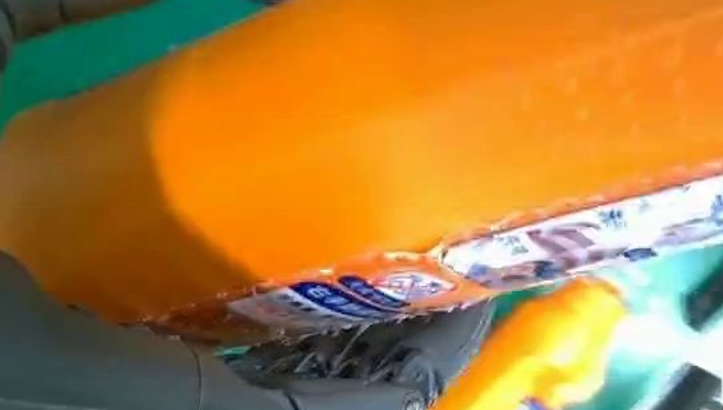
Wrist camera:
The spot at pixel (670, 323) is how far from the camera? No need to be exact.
598 millimetres.
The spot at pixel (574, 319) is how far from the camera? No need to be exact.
373 millimetres.
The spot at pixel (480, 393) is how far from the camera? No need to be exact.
357 millimetres.
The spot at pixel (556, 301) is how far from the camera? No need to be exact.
382 millimetres.
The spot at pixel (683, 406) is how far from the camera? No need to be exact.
698 millimetres.
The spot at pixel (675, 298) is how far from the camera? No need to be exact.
571 millimetres.
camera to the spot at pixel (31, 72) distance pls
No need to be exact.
190 millimetres.
